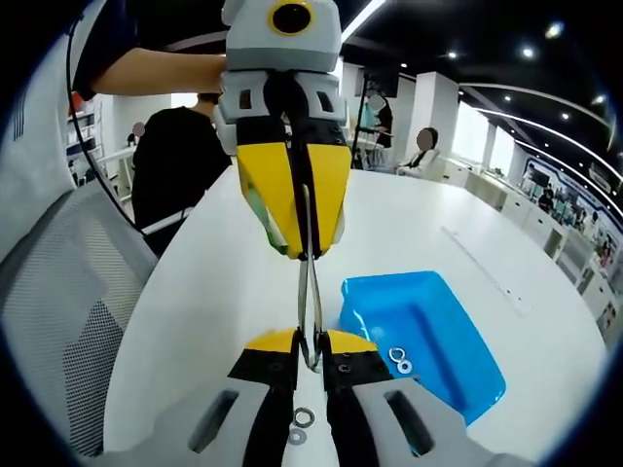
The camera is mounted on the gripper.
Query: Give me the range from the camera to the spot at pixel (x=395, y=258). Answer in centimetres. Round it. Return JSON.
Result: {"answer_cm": 32}
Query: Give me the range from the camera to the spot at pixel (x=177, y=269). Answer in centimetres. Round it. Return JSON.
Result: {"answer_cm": 24}
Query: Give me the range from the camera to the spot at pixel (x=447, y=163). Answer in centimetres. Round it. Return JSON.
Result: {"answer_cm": 291}
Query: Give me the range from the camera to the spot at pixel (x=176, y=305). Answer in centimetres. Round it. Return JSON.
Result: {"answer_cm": 19}
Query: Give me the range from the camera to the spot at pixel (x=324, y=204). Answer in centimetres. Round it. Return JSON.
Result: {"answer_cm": 8}
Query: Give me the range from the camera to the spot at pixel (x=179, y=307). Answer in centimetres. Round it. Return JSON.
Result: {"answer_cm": 19}
